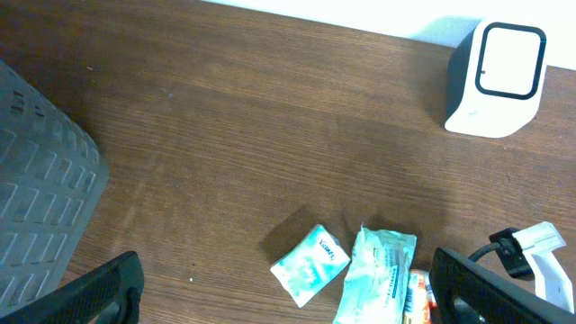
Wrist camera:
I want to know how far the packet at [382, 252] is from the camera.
31.4 centimeters
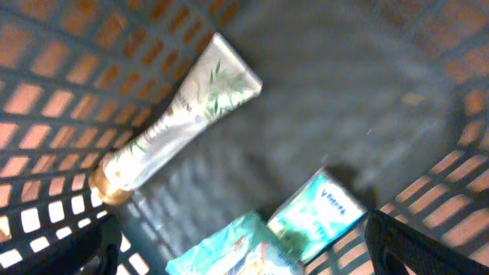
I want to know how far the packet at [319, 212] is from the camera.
23.0 centimeters
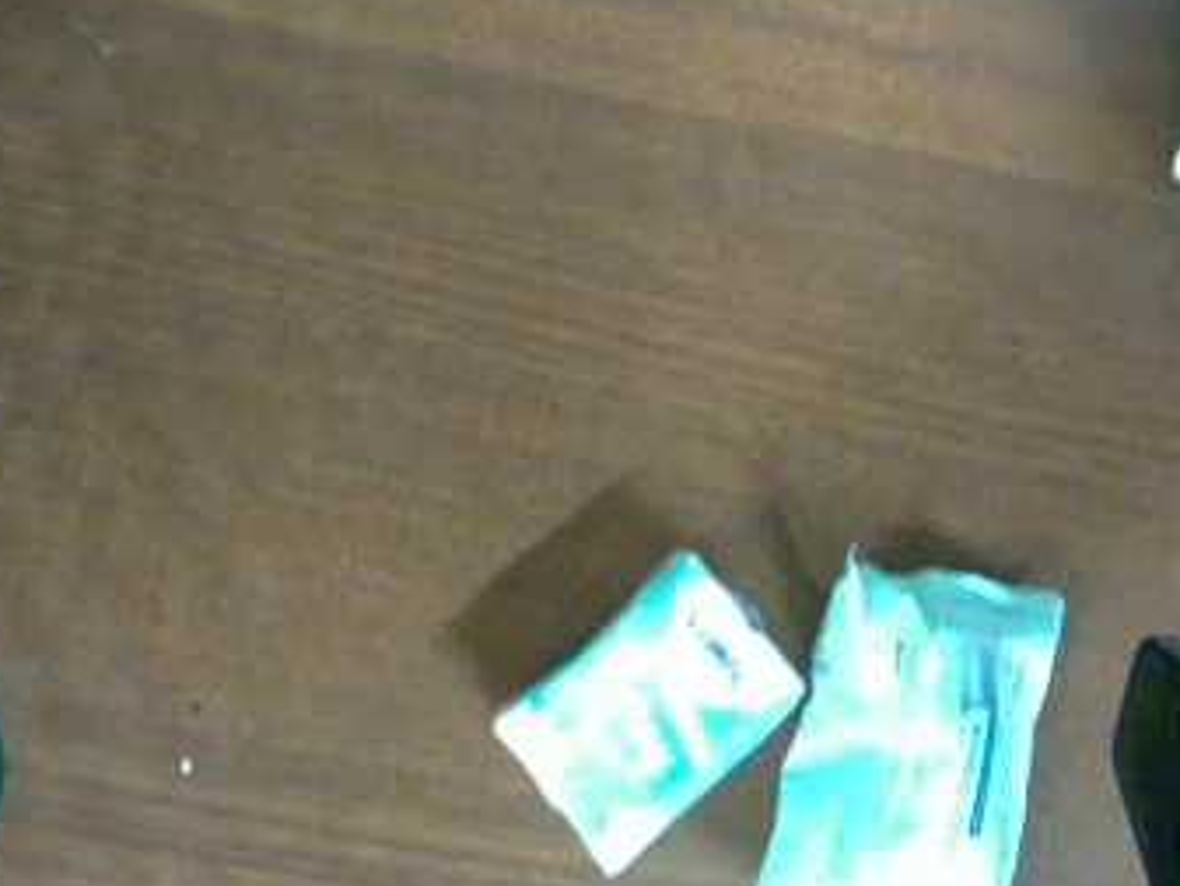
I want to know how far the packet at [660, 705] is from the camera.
31.7 centimeters
